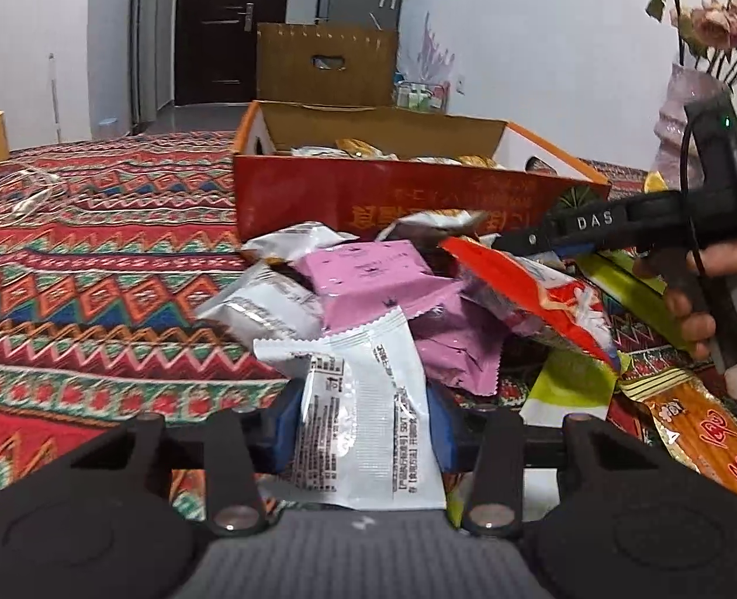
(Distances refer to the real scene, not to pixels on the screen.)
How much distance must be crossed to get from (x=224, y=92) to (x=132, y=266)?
4.669 meters

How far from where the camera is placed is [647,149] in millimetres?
819

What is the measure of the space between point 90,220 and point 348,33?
3.327 ft

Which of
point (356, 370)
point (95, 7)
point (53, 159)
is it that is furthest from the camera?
point (95, 7)

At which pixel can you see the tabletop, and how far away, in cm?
[77, 267], 27.2 cm

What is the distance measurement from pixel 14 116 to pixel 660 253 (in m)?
3.164

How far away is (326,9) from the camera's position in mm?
2451

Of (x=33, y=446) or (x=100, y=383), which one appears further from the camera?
(x=100, y=383)

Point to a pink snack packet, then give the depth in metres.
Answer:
(369, 273), 0.227 metres

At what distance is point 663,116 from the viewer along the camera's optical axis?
0.599 m

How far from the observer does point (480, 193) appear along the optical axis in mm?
332

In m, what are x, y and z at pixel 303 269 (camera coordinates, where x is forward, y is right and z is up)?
(0.249, -0.037, 0.017)

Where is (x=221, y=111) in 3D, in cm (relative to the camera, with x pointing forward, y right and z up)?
(385.6, -145.9, 184.4)

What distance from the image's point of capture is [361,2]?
2453mm

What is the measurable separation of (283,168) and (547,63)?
1250 mm

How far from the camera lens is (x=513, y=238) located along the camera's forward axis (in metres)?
0.268

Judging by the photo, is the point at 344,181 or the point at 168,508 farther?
the point at 344,181

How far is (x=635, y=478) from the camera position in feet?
0.205

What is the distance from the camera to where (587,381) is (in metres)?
0.206
